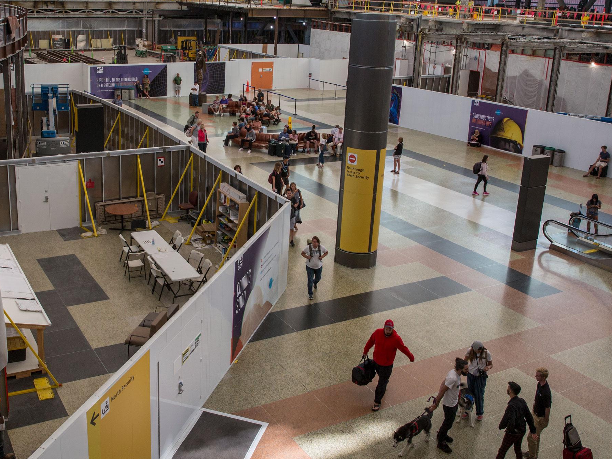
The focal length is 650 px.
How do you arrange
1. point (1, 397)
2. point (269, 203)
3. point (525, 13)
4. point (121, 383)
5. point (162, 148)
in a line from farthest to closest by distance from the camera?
point (525, 13) → point (162, 148) → point (269, 203) → point (1, 397) → point (121, 383)

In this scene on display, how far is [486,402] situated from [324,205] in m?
9.96

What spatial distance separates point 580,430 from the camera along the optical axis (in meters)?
9.81

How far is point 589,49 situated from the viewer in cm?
3006

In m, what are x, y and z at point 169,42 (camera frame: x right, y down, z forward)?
(-13.53, -18.60, 63.06)

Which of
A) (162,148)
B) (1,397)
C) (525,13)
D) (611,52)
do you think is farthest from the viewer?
(525,13)

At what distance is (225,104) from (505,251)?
20.0m

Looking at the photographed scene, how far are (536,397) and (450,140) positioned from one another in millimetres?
22149

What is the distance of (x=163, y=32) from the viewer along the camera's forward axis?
209 feet

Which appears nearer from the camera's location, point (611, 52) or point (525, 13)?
point (611, 52)

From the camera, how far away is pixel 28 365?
978cm

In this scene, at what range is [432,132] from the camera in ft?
102

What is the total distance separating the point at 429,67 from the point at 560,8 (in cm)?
1199

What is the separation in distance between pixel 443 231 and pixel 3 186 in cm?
1130

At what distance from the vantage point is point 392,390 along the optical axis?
34.0 ft

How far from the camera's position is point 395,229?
17.8 m

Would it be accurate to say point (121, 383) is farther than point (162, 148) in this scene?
No

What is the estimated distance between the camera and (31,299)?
1048cm

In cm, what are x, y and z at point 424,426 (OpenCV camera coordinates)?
(151, 254, 885)

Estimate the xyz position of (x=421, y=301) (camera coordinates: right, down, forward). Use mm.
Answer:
(2275, 1431, 13572)

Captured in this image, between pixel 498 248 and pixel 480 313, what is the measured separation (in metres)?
4.03

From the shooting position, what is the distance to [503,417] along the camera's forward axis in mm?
8388

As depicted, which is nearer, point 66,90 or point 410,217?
point 410,217
